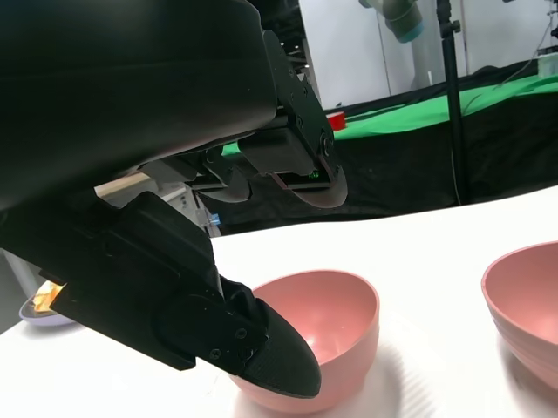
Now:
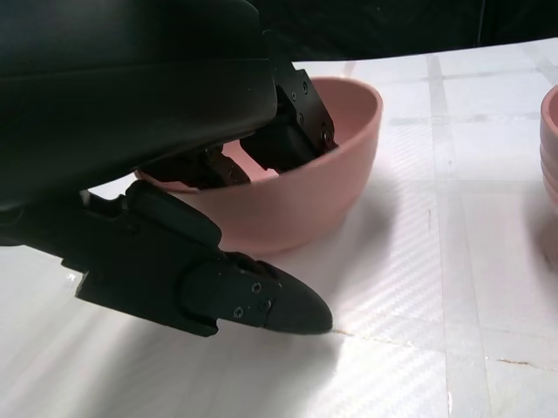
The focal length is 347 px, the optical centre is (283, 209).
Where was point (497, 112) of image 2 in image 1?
[472, 264]
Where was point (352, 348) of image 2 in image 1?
out of view
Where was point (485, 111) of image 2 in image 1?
[464, 264]
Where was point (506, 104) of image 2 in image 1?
[479, 257]
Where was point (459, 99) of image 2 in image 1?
[444, 254]
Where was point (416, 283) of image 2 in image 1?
[430, 405]
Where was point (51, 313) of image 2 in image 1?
out of view
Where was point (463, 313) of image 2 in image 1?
out of view
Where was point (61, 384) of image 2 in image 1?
out of view
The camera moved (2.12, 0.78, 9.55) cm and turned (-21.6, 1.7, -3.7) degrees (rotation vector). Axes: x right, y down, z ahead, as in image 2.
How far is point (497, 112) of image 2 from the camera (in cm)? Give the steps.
Same point in image 1: (472, 264)
Lens distortion: small
With the camera's turn undone = (472, 264) rotated by (21.6, -1.7, 3.7) degrees = (460, 144)
Disparity in x = 460 - 497 = -37 px
Pixels from centre = 460 - 283 = 177 px
Depth = (focal length * move right - pixels from centre * move ahead) / disparity = (347 * 2.12 - 177 * 9.55) / (-37) = (735.64 - 1690.35) / (-37) = -954.71 / (-37) = 25.8 cm
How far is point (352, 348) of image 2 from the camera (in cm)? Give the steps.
Same point in image 1: out of view, so can't triangulate
Depth by eye: about 13.0 cm
